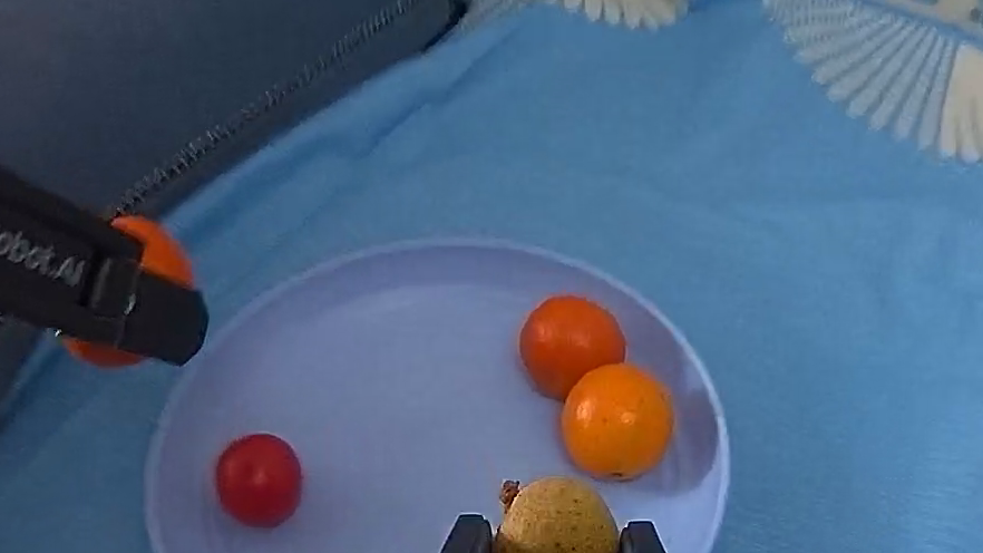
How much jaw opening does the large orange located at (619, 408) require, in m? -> around 0.036m
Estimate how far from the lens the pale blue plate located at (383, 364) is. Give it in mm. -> around 313mm
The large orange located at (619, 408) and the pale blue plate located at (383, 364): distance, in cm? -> around 9.8cm
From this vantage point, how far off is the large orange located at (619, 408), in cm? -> around 26.9cm
